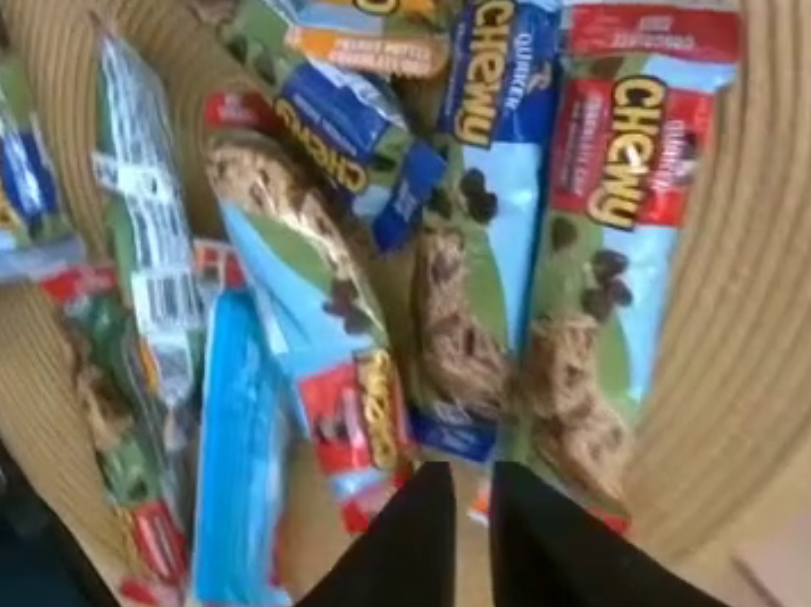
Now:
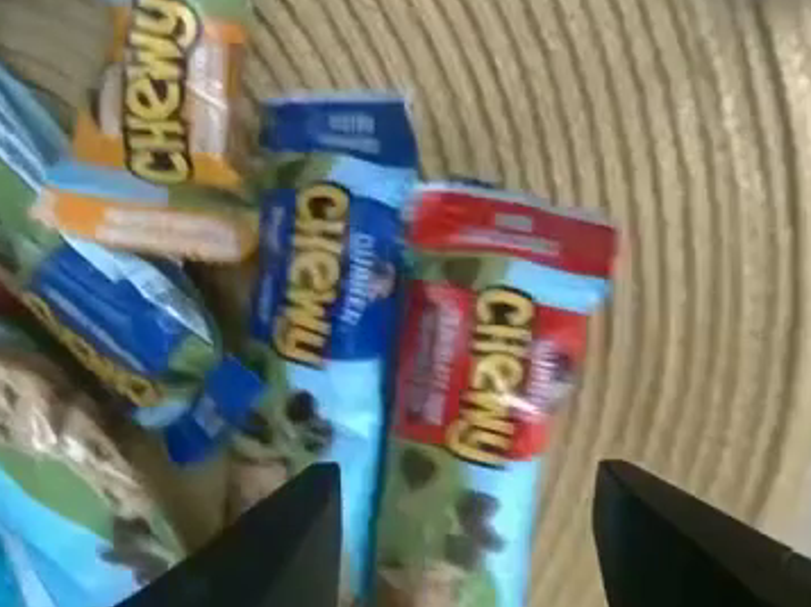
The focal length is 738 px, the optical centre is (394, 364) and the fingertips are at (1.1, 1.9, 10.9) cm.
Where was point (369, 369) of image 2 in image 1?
[529, 153]
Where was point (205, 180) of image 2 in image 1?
[409, 8]
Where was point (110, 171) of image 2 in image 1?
[341, 8]
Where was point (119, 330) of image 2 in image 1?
[341, 125]
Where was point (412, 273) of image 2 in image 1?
[567, 74]
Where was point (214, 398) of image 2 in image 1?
[408, 181]
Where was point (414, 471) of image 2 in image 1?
[559, 234]
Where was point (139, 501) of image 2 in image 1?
[350, 267]
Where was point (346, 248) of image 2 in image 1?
[510, 47]
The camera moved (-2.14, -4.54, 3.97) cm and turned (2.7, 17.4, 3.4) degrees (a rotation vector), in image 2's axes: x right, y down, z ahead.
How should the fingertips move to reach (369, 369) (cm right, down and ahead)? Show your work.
In image 1: (529, 153)
Lens distortion: small
With the camera's turn undone = (529, 153) rotated by (-2.7, -17.4, -3.4) degrees = (291, 191)
Shift in y = 191 - 369 = -178 px
Pixels from centre = 191 - 364 = -173 px
Depth = (focal length * move down - pixels from centre * move ahead) / shift = (738 * (-4.54) - (-173) * 3.97) / (-178) = (-3350.52 - (-686.81)) / (-178) = -2663.71 / (-178) = 15.0 cm
Right of the camera = (x - centre x) * depth / focal length = (369 - 394) * 15.0 / 738 = -0.5 cm
Down from the camera = (y - centre y) * depth / focal length = (369 - 364) * 15.0 / 738 = 0.1 cm
From the fingertips = (right, down, depth) - fingertips = (-0.5, 0.1, 15.0) - (1.1, 1.9, 10.9) = (-1.6, -1.8, 4.1) cm
Between the fingers? no
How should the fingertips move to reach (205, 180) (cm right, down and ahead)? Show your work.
In image 1: (409, 8)
Lens distortion: small
With the camera's turn undone = (409, 8) rotated by (-2.7, -17.4, -3.4) degrees = (160, 42)
Shift in y = 42 - 180 = -138 px
Pixels from centre = 42 - 364 = -322 px
Depth = (focal length * move down - pixels from centre * move ahead) / shift = (738 * (-4.54) - (-322) * 3.97) / (-138) = (-3350.52 - (-1278.34)) / (-138) = -2072.18 / (-138) = 15.0 cm
Right of the camera = (x - centre x) * depth / focal length = (205 - 394) * 15.0 / 738 = -3.8 cm
Down from the camera = (y - centre y) * depth / focal length = (180 - 364) * 15.0 / 738 = -3.7 cm
From the fingertips = (right, down, depth) - fingertips = (-3.8, -3.7, 15.0) - (1.1, 1.9, 10.9) = (-4.9, -5.6, 4.1) cm
Between the fingers? no
